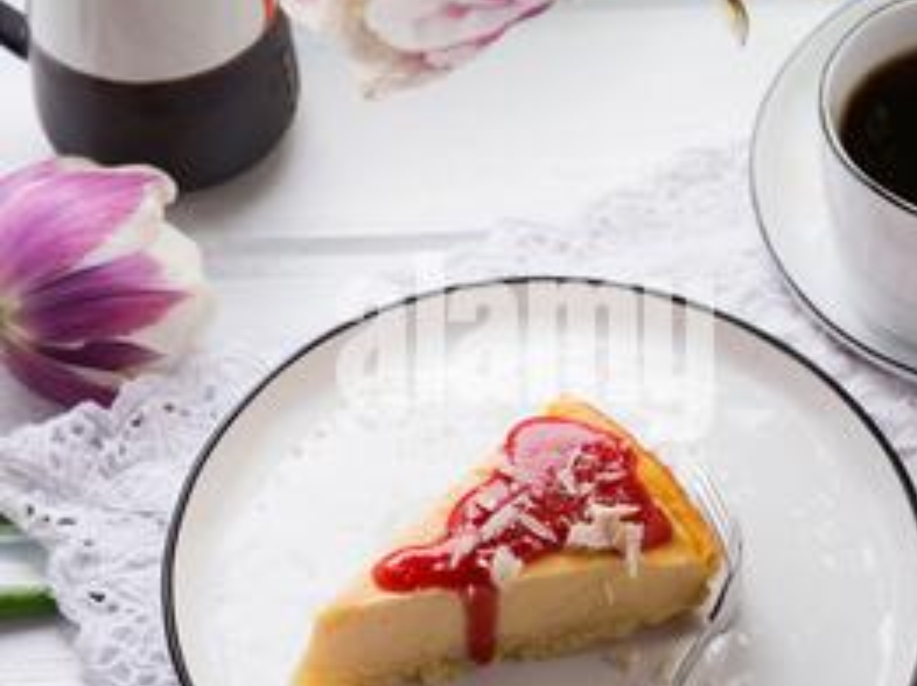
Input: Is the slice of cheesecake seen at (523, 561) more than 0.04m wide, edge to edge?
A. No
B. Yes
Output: B
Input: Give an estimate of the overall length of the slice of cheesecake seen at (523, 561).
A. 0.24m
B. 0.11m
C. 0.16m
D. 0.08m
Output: B
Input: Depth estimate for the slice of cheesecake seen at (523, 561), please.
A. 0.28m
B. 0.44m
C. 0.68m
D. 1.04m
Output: D
